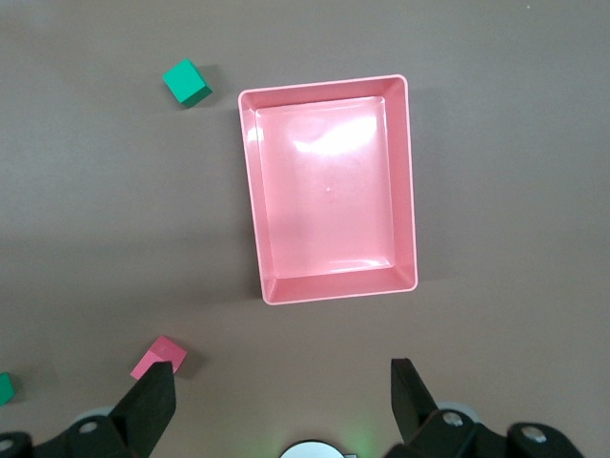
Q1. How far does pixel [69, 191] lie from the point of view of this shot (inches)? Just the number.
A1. 25.1

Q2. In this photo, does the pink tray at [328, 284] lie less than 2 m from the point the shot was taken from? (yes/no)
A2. yes

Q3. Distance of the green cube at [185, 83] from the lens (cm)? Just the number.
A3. 56.2

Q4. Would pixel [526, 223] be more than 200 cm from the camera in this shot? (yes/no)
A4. no

